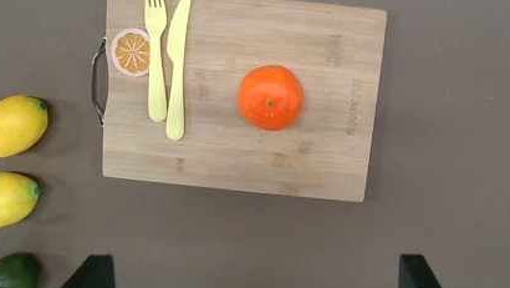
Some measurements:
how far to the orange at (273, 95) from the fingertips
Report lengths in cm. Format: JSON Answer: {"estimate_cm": 35.9}
